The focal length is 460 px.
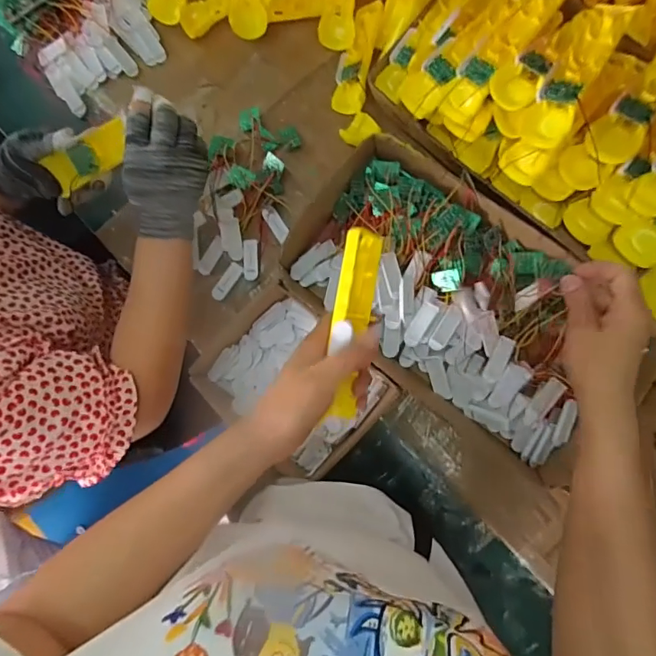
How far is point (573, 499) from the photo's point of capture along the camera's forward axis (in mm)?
378

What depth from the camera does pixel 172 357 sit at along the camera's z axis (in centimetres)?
53.4

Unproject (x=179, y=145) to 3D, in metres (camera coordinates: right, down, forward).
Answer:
(-0.148, -0.182, 0.457)

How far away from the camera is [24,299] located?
499 mm

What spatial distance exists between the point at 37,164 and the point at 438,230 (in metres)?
0.473

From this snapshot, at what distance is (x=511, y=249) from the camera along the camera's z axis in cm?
55.3

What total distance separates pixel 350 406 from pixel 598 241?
13.55 inches

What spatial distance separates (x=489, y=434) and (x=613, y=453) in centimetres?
22.0

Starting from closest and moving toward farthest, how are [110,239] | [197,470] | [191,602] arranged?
1. [191,602]
2. [197,470]
3. [110,239]

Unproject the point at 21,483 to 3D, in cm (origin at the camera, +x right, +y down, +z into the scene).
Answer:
(-28.8, 14.6, 43.8)

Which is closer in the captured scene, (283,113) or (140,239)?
(140,239)

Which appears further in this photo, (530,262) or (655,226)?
(530,262)

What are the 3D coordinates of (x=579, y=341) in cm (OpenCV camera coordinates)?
(21.9, 1.2, 39.6)

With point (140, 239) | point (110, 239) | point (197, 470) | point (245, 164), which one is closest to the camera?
point (197, 470)

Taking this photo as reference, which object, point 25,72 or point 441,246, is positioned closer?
point 441,246

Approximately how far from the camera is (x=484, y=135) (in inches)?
21.49

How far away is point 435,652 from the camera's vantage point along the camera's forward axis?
0.226 meters

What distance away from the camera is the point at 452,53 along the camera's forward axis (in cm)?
52.0

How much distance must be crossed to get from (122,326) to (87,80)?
0.412 metres

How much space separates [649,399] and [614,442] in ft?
0.555

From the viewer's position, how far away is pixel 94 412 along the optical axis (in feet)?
1.505

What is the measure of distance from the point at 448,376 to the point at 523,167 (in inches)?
10.08

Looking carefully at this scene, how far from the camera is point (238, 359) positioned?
60.6 centimetres
